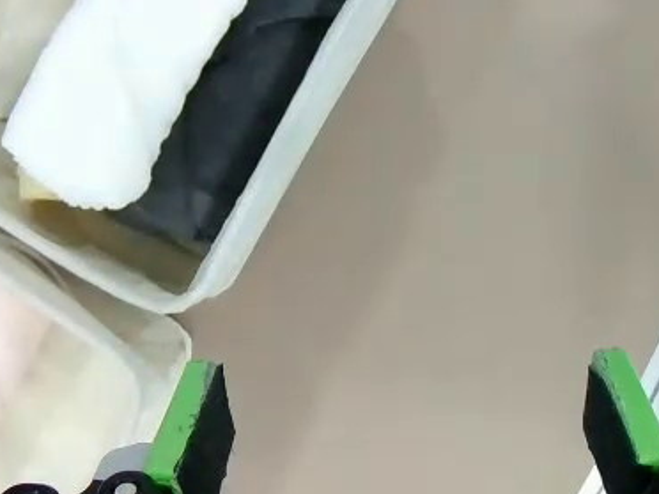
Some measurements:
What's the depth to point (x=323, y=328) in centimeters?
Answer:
Point (x=323, y=328) sits about 44.8 cm away.
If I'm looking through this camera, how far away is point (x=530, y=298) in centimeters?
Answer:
Point (x=530, y=298) sits about 44.0 cm away.
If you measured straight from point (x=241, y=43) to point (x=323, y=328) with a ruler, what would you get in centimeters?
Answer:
Just about 20.0 cm.
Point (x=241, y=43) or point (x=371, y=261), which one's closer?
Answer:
Pretty sure it's point (x=241, y=43).
